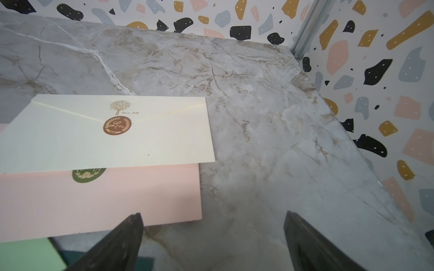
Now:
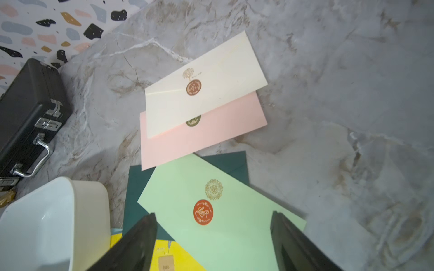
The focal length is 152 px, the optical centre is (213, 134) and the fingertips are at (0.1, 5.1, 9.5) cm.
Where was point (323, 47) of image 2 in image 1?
[273, 146]
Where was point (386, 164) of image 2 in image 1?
out of view
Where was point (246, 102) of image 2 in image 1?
[183, 174]
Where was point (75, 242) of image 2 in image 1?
out of view
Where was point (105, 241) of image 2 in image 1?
out of view
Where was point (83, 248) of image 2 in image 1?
out of view
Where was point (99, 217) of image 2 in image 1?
out of view
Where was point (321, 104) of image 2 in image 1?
[269, 210]
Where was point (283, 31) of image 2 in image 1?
[240, 116]
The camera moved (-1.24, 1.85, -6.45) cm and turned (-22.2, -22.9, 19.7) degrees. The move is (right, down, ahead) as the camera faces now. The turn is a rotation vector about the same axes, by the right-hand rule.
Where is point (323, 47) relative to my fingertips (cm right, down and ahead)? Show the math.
In image 1: (273, 146)
Lens distortion: small
With the camera's turn undone = (273, 146) rotated by (22.2, 22.9, -19.7) degrees = (360, 35)
Parallax in x = 360 - 323 = 37 px
Pixels from centre = 360 - 213 = 147 px
Depth = (focal length * move right - pixels from centre * move ahead) / parallax = (152 * (-1.24) - 147 * (-6.45)) / 37 = (-188.48 - (-948.15)) / 37 = 759.67 / 37 = 20.5 cm
Right of the camera: about 14.9 cm
Down from the camera: about -11.0 cm
Offset = (right, down, depth) - fingertips = (14.9, -11.0, 20.5) - (0.1, 5.1, 9.5) = (14.8, -16.1, 11.0) cm
If I closed now, would that point be between the fingertips? no
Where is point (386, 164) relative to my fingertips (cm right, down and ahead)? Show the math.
In image 1: out of view, so can't triangulate
Estimated depth: about 15.8 cm
Right of the camera = (x - centre x) * depth / focal length = (386 - 213) * 15.8 / 152 = 18.0 cm
Down from the camera = (y - centre y) * depth / focal length = (164 - 134) * 15.8 / 152 = 3.1 cm
Offset = (right, down, depth) - fingertips = (18.0, 3.1, 15.8) - (0.1, 5.1, 9.5) = (17.9, -2.0, 6.3) cm
If I closed now, would that point be between the fingertips? no
